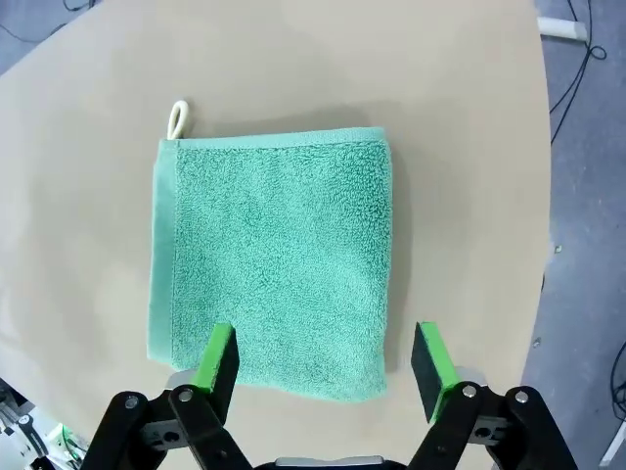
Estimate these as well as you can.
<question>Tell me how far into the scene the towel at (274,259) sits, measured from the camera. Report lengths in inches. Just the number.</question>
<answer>8.6</answer>
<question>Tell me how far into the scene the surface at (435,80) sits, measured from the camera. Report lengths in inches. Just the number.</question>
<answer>7.6</answer>
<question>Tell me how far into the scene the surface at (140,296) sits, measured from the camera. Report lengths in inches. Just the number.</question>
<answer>12.1</answer>
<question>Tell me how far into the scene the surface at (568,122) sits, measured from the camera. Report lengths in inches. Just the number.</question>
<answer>33.1</answer>
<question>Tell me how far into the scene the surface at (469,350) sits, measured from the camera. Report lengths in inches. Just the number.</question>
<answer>8.9</answer>
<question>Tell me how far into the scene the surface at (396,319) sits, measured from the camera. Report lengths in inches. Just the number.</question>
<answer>9.4</answer>
